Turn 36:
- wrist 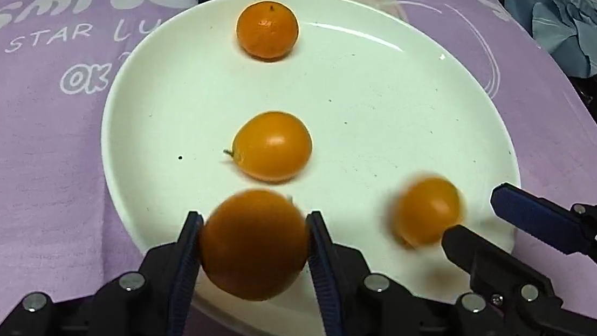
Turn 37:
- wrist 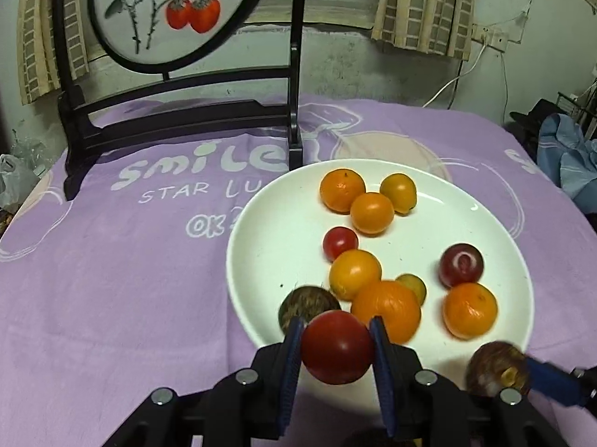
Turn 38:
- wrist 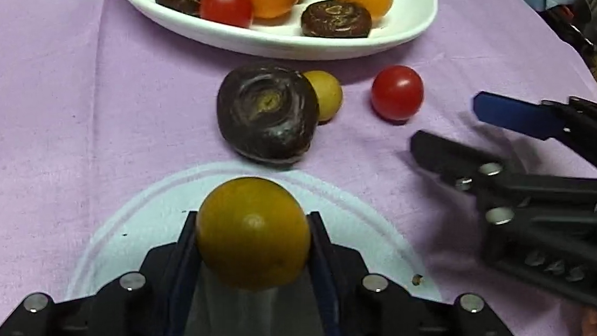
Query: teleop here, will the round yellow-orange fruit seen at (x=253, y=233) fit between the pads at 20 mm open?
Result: no
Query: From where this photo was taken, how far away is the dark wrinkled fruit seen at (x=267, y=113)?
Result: around 135 mm
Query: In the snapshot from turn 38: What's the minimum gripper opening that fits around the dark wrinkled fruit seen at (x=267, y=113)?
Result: around 44 mm
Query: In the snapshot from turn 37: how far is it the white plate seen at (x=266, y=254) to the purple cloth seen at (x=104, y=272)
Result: around 161 mm
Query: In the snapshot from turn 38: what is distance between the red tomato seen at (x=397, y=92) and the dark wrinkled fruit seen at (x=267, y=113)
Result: around 73 mm
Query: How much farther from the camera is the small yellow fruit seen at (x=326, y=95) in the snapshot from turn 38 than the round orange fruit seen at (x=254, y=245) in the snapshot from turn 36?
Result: 61 mm
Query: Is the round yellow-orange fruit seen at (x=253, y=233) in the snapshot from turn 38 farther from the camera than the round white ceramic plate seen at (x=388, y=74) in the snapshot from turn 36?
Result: no
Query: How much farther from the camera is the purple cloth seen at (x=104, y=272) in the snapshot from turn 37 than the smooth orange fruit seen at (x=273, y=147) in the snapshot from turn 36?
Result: 41 mm
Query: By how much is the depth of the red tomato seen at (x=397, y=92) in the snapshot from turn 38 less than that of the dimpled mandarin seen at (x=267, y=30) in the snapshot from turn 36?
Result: 60 mm
